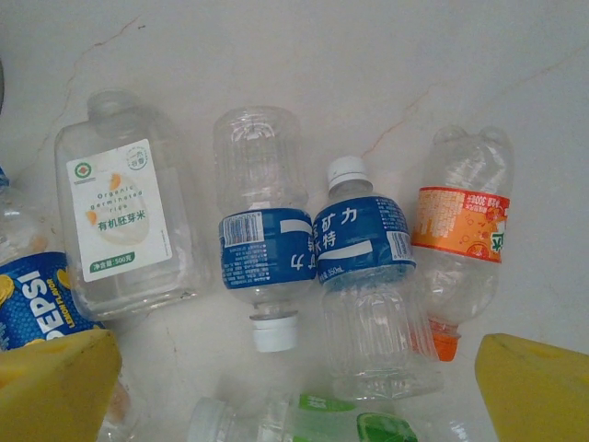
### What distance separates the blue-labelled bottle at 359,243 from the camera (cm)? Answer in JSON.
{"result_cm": 22.0}

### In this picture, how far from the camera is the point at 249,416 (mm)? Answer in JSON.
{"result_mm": 223}

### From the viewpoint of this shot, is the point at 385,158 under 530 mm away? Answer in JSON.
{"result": true}

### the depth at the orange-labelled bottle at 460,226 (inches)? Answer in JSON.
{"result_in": 8.9}

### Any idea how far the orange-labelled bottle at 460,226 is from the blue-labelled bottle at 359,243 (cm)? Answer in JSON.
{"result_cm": 6.7}

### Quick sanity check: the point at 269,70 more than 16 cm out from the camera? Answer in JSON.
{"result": true}

